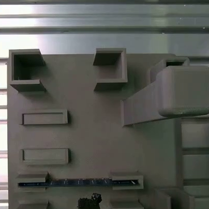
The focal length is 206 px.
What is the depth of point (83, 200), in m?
0.159
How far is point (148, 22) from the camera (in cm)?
26.7
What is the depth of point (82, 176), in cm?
25.3
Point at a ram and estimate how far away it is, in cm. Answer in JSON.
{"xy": [79, 181], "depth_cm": 23.6}
